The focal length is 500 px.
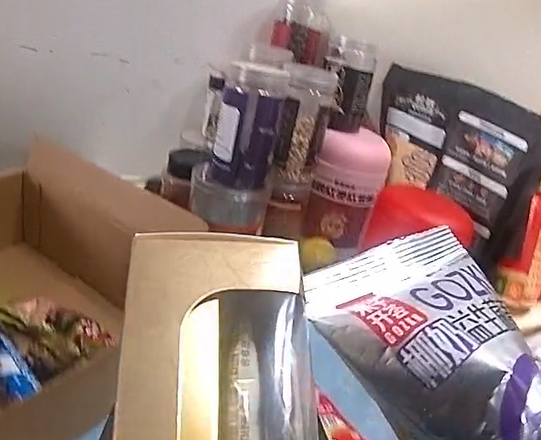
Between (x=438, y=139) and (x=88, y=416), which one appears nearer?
(x=88, y=416)

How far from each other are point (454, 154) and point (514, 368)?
0.46 meters

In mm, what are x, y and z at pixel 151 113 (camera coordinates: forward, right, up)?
(650, -158, 149)

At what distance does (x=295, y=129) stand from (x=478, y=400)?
1.389 feet

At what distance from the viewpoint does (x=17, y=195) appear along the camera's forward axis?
1.486 feet

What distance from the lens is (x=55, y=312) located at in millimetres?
340

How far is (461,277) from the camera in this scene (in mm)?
128

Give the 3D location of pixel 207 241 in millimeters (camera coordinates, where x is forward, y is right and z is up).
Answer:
(102, -13, -4)

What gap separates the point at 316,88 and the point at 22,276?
34.4 centimetres

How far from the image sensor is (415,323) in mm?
110

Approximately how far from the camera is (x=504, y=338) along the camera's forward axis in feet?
0.36

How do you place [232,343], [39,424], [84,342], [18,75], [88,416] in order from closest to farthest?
[232,343] < [39,424] < [88,416] < [84,342] < [18,75]

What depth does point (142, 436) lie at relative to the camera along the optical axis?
77mm

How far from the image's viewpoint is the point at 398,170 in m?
0.57

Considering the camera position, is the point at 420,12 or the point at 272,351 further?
the point at 420,12

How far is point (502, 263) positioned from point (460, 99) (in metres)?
0.18

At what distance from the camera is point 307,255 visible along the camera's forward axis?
53.9 cm

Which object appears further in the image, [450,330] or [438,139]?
[438,139]

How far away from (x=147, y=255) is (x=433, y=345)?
66 mm

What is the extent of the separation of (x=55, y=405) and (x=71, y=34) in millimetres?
514

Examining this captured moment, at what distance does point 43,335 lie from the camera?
0.33m

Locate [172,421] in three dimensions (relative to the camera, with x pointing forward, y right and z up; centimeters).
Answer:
(7.9, -1.7, -3.5)

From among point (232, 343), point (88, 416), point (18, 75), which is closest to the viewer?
point (232, 343)
